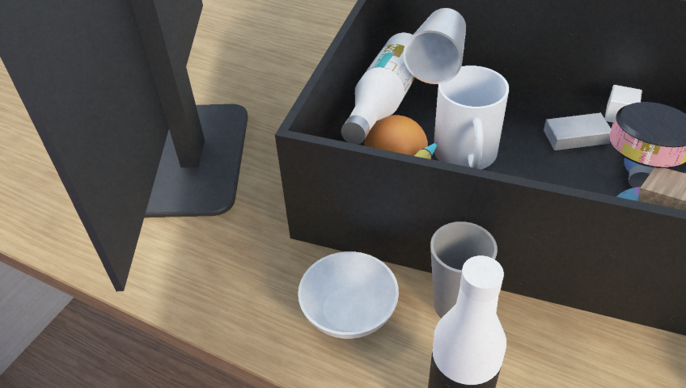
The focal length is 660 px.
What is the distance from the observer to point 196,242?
81.7cm

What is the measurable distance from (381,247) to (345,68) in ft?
0.793

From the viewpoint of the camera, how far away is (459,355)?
0.530 meters

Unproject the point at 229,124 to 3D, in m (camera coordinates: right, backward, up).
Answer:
(-0.165, -0.955, 0.100)

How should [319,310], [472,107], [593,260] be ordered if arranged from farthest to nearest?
[472,107]
[319,310]
[593,260]

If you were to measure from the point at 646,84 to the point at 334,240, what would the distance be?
0.515m

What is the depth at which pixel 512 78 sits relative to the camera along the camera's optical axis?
1.008 m

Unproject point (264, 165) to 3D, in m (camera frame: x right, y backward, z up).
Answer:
(-0.109, -0.908, 0.040)

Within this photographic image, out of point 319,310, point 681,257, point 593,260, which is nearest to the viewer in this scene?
point 681,257

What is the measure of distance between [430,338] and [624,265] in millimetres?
211

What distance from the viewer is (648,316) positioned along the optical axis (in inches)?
27.58

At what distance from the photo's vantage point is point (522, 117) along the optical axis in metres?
0.952

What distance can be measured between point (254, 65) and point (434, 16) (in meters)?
0.350

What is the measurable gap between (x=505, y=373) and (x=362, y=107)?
0.339 meters

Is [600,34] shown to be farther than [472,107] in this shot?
Yes

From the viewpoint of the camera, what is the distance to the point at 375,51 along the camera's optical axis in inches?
38.56

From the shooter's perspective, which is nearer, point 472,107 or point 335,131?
point 472,107

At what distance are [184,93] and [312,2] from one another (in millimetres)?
453

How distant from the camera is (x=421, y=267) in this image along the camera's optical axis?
2.526 ft

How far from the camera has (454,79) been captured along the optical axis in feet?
2.853

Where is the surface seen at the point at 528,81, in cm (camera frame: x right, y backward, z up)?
(28.2, -100.2, 17.1)

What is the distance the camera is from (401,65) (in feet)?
2.811

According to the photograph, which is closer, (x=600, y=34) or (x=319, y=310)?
(x=319, y=310)
